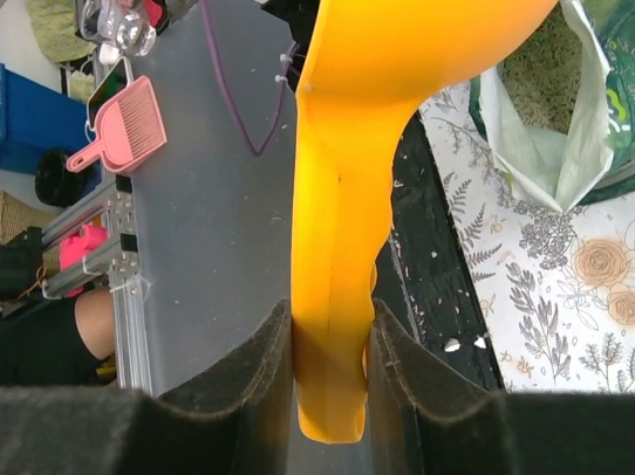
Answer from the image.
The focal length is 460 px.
(1) depth of the spot at x=154, y=236 relative to the spot at x=296, y=377, how much more
a: 352 mm
b: 1059 mm
c: 611 mm
d: 203 mm
Solution: c
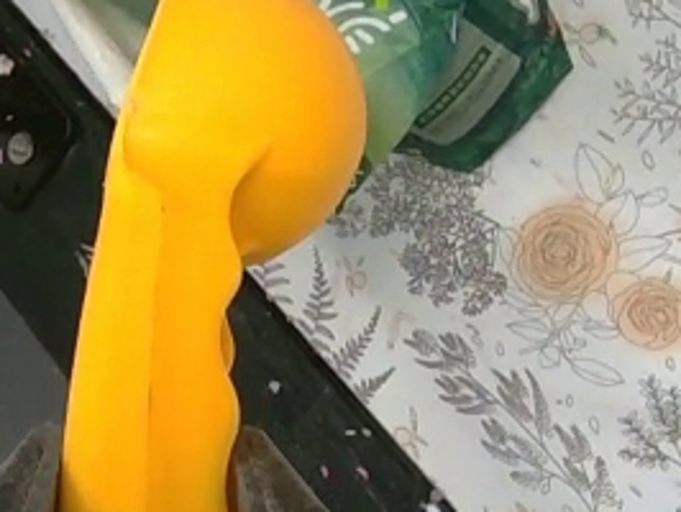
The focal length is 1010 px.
(2) depth of the spot at x=405, y=231 relative to the spot at x=474, y=47, how much more
a: 168 mm
b: 82 mm
Solution: b
